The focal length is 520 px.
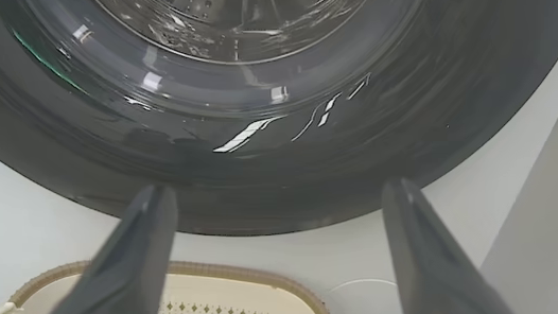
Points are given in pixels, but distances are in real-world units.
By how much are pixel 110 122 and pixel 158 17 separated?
3.73 inches

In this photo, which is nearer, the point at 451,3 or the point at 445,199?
the point at 451,3

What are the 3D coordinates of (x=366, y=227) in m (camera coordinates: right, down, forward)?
(0.082, 0.066, 0.502)

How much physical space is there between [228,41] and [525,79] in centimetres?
22.6

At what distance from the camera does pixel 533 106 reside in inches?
16.57

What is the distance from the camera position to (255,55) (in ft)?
1.400

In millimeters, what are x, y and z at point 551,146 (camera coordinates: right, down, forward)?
(548, -19, 1048)

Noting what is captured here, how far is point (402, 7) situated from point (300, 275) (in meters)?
0.291

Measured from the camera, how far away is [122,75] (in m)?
0.410

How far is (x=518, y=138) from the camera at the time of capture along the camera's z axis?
44.0 cm

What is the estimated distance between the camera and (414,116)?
0.379m

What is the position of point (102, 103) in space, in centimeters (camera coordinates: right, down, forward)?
(-13.2, -4.0, 39.6)

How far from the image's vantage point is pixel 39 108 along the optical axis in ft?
1.254

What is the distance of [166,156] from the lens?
1.333ft

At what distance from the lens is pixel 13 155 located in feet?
1.315

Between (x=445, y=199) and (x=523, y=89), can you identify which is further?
(x=445, y=199)

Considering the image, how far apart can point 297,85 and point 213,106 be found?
6.9 centimetres

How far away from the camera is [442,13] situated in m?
0.351

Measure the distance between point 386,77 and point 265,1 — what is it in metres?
0.114

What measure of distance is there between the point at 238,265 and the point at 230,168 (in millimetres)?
156
